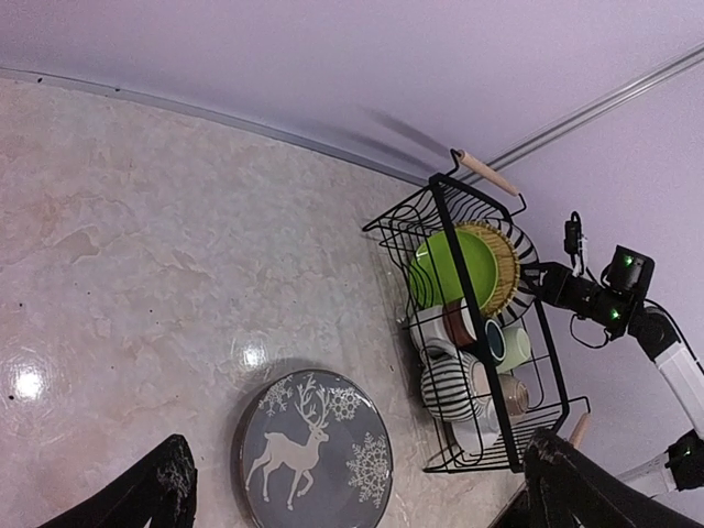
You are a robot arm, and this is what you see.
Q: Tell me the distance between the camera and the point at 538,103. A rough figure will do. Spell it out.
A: sixty-nine centimetres
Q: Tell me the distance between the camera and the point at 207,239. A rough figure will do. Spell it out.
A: forty centimetres
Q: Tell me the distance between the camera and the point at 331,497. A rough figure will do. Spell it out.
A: thirty-seven centimetres
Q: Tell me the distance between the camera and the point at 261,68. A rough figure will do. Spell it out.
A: forty-five centimetres
